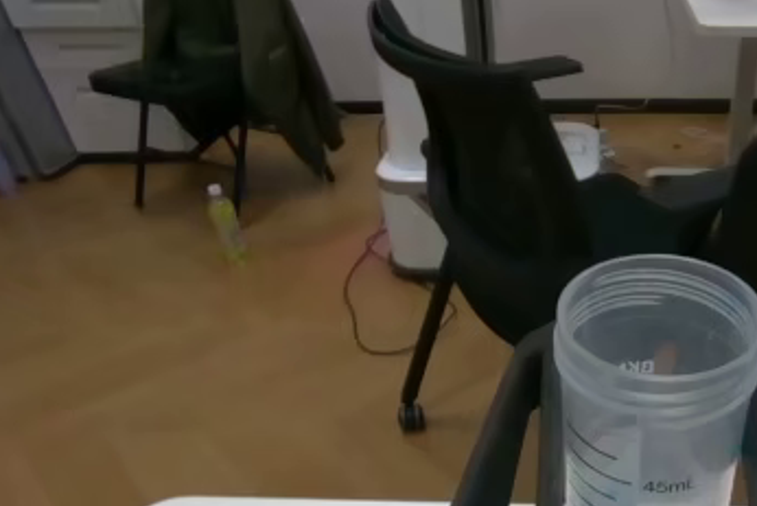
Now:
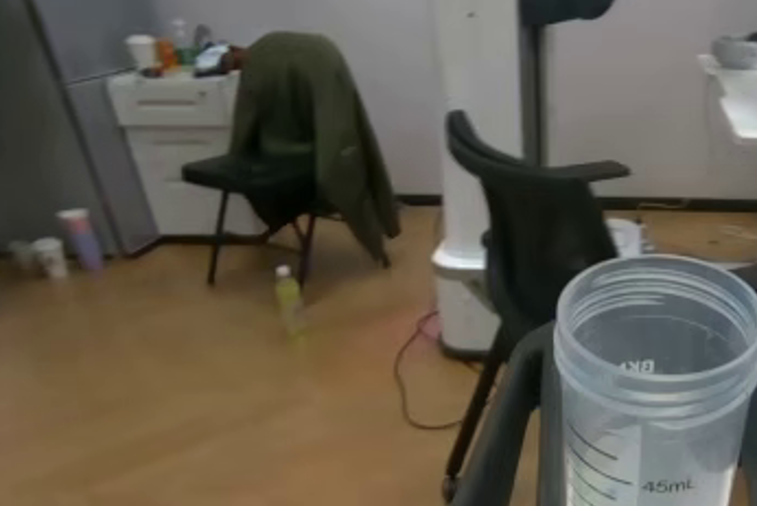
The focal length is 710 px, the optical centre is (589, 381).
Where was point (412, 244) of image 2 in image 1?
[356, 156]
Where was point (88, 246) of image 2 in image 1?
out of view
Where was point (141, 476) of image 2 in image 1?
[75, 418]
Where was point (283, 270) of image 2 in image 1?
[215, 189]
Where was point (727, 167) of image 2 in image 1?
[689, 61]
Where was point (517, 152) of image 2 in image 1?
[459, 47]
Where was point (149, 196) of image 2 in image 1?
[60, 109]
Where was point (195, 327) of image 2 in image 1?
[125, 254]
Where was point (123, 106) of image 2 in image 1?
[15, 4]
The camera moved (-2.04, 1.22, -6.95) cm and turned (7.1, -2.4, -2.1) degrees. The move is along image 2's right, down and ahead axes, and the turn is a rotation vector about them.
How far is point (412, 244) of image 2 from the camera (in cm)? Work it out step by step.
Same point in image 1: (356, 156)
Lens distortion: small
With the camera's turn undone = (356, 156) rotated by (-7.1, 2.4, 2.1) degrees = (402, 244)
Shift in x = 402 - 412 = -10 px
Pixels from centre = 402 - 589 = -187 px
Depth = (focal length · move right - pixels from centre · move ahead) / shift = (710 · (-2.04) - (-187) · (-6.95)) / (-10) = (-1448.4 - 1299.65) / (-10) = -2748.05 / (-10) = 274.8 cm
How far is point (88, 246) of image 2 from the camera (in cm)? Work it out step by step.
Same point in image 1: out of view, so can't triangulate
Depth by eye ≈ 249.6 cm
